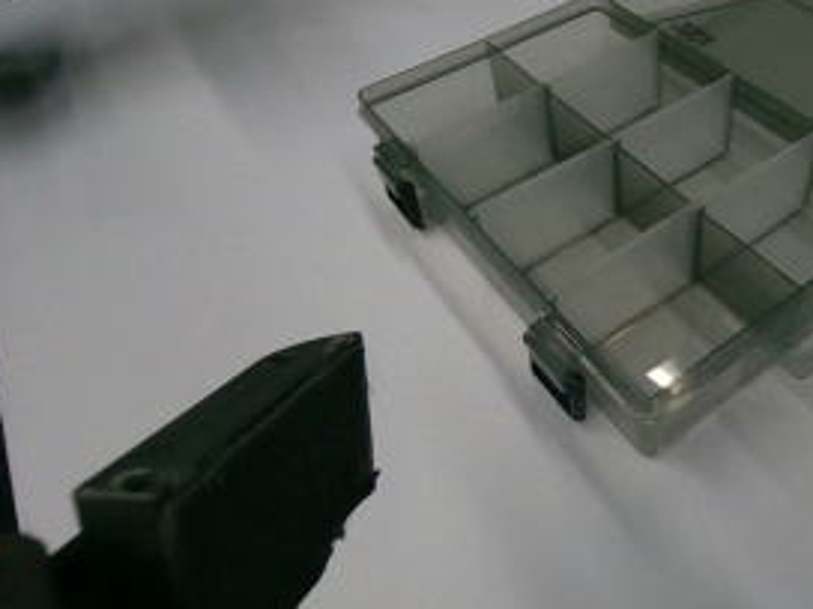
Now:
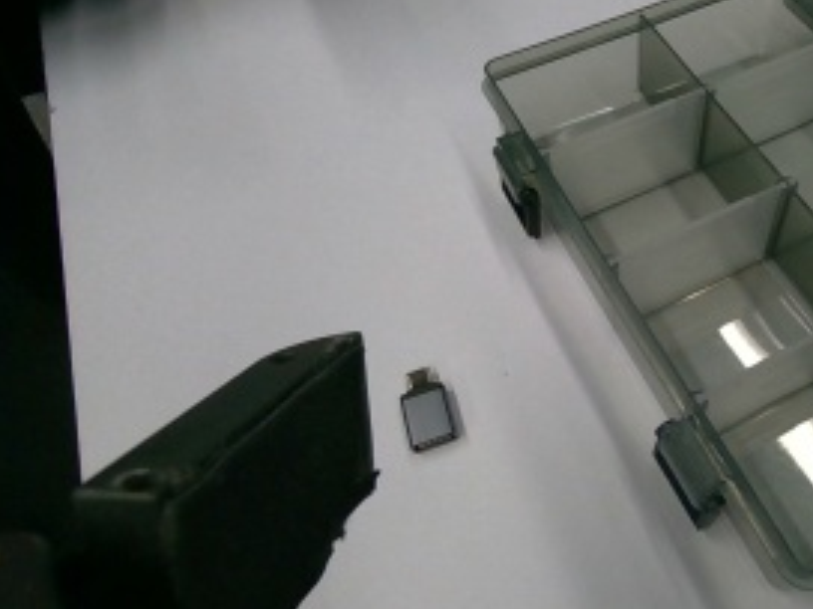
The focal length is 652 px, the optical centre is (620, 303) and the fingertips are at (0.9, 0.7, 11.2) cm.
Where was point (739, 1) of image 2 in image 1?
[571, 27]
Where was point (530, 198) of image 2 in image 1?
[407, 190]
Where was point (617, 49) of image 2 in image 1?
[472, 72]
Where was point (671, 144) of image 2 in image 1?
[525, 138]
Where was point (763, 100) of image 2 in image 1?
[597, 93]
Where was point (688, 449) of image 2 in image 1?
[546, 339]
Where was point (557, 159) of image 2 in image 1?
[425, 153]
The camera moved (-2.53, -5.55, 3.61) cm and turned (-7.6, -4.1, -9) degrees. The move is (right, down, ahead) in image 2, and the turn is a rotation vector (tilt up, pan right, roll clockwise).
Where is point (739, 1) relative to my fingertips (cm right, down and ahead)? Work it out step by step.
Match in image 1: (571, 27)
Lens distortion: small
With the camera's turn undone = (571, 27) rotated by (7.6, 4.1, 9) degrees = (670, -82)
Disparity in y = -82 - 1 = -83 px
Pixels from centre = -82 - 303 = -385 px
Depth = (focal length · move down - pixels from centre · move ahead) / disparity = (652 · (-5.55) - (-385) · 3.61) / (-83) = (-3618.6 - (-1389.85)) / (-83) = -2228.75 / (-83) = 26.9 cm
Right of the camera = (x - centre x) · depth / focal length = (739 - 620) · 26.9 / 652 = 4.9 cm
Down from the camera = (y - centre y) · depth / focal length = (1 - 303) · 26.9 / 652 = -12.5 cm
Offset = (right, down, depth) - fingertips = (4.9, -12.5, 26.9) - (0.9, 0.7, 11.2) = (4.0, -13.2, 15.7) cm
Is that point where the fingertips would close? no
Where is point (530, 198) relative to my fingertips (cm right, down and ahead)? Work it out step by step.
Match in image 1: (407, 190)
Lens distortion: small
With the camera's turn undone = (407, 190) rotated by (7.6, 4.1, 9) degrees = (478, 73)
Disparity in y = 73 - 198 = -125 px
Pixels from centre = 73 - 303 = -230 px
Depth = (focal length · move down - pixels from centre · move ahead) / disparity = (652 · (-5.55) - (-230) · 3.61) / (-125) = (-3618.6 - (-830.3)) / (-125) = -2788.3 / (-125) = 22.3 cm
Right of the camera = (x - centre x) · depth / focal length = (530 - 620) · 22.3 / 652 = -3.1 cm
Down from the camera = (y - centre y) · depth / focal length = (198 - 303) · 22.3 / 652 = -3.6 cm
Offset = (right, down, depth) - fingertips = (-3.1, -3.6, 22.3) - (0.9, 0.7, 11.2) = (-4.0, -4.3, 11.1) cm
Is that point where the fingertips would close? no
